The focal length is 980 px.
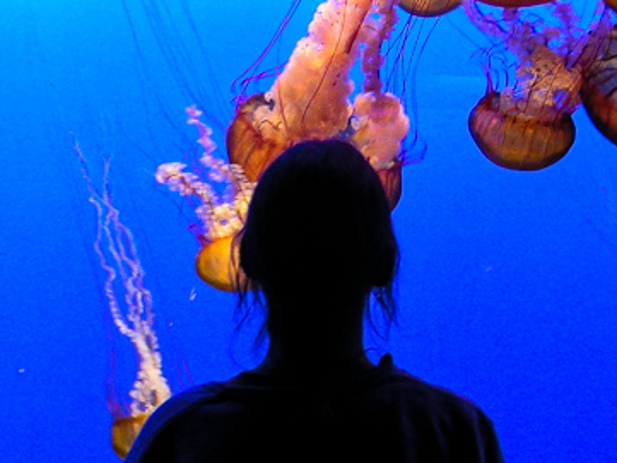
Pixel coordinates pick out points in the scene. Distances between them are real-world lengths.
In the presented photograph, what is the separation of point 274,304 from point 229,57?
9.77 ft

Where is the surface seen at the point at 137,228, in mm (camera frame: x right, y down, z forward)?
(-668, -19, 3842)

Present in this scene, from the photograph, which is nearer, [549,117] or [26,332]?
[549,117]

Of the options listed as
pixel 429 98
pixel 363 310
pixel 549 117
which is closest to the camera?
pixel 363 310

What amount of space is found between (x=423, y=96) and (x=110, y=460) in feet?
6.29

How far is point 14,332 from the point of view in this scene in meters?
3.90

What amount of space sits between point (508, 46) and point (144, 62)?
1.72 m

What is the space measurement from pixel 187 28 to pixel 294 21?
1.42ft

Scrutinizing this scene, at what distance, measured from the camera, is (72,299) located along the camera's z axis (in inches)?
153

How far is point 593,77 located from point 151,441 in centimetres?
189

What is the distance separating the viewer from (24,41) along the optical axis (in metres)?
3.78

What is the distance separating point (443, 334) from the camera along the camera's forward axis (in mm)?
3925

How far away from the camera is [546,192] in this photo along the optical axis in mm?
3871

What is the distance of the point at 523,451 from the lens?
3935 millimetres

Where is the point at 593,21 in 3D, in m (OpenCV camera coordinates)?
(0.75, -0.56, 2.53)

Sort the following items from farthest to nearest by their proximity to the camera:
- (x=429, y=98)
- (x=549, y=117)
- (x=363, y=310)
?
1. (x=429, y=98)
2. (x=549, y=117)
3. (x=363, y=310)

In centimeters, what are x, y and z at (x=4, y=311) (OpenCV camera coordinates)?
(-119, 31, 389)

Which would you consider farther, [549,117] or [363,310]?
[549,117]

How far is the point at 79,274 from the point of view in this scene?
3.89 meters

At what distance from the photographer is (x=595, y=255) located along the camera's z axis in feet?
13.0

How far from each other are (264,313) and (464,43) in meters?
2.75

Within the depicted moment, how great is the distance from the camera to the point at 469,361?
13.0 ft
